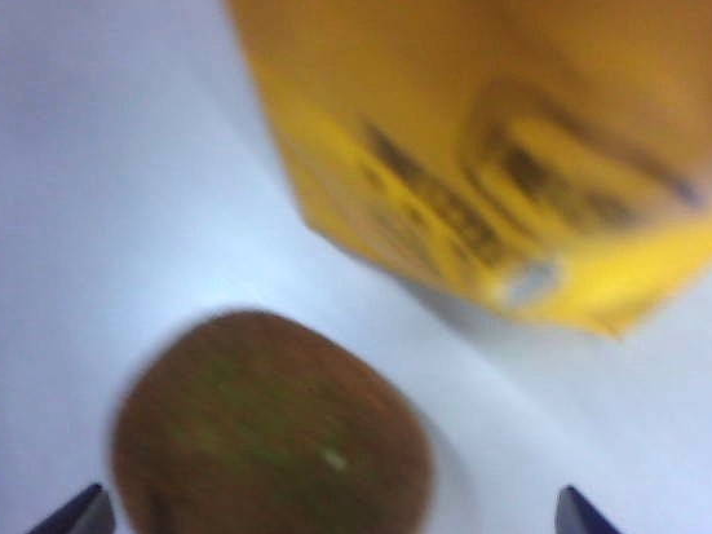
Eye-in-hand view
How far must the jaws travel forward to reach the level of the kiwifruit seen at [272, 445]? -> 1.9 cm
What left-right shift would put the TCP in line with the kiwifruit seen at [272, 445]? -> 1.4 cm to the left
